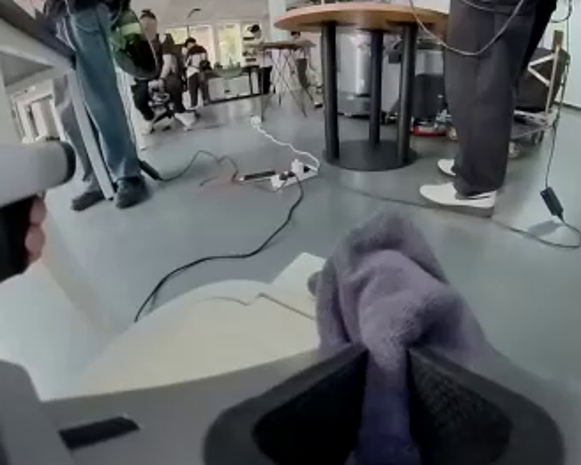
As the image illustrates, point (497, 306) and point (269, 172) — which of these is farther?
point (269, 172)

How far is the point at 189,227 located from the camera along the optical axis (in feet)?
3.562

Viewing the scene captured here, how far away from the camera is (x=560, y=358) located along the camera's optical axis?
355mm

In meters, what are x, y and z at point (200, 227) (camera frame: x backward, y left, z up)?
(-1.070, 0.349, 0.018)

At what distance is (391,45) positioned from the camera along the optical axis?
1593 mm

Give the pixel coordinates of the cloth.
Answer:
(387,319)

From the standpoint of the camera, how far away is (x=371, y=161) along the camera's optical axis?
1.370 m

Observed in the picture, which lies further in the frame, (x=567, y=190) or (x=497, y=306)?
(x=567, y=190)

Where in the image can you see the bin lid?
(177, 333)

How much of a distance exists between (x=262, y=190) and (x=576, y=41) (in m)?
5.365

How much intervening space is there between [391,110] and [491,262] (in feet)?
5.320

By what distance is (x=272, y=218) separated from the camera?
103.4cm

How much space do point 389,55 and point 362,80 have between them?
1.490ft

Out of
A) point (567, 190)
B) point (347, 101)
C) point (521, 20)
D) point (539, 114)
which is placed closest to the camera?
point (521, 20)

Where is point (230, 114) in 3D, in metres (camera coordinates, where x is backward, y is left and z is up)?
(-3.239, 0.797, 1.431)

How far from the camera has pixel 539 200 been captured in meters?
0.816

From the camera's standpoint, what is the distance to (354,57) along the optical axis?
6.617 ft

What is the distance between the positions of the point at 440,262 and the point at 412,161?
83.0cm

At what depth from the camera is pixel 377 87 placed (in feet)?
4.769
